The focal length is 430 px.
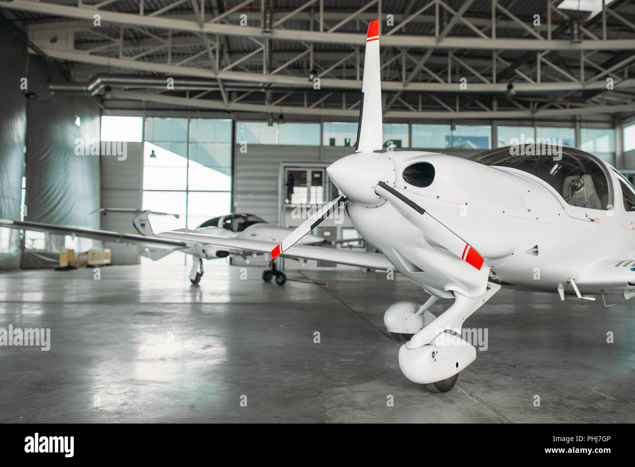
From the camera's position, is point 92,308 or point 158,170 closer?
point 92,308

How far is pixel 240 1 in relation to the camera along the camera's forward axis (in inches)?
612

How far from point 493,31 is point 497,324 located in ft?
33.7

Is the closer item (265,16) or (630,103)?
(265,16)

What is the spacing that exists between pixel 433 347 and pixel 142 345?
9.90ft

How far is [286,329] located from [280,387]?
8.06 feet

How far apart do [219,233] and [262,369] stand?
8.94 m

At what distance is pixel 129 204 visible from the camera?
2439cm

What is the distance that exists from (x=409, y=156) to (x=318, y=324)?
3606 mm

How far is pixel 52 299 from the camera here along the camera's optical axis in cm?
827

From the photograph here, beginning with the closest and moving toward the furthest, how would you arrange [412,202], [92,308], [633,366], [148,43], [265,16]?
[412,202], [633,366], [92,308], [265,16], [148,43]

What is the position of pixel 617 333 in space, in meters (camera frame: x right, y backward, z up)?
(3.80, -5.49, -1.26)

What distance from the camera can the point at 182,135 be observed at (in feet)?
81.5

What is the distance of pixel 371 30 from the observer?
10.9 feet

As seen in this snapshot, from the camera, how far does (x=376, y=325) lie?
19.3ft

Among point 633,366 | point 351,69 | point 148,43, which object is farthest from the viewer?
point 351,69

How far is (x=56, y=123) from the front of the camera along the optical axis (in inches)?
763

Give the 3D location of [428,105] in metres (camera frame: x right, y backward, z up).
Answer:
(6.49, -25.39, 7.53)

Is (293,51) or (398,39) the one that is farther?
(293,51)

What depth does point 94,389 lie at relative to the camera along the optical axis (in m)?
3.01

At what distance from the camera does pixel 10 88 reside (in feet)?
53.2
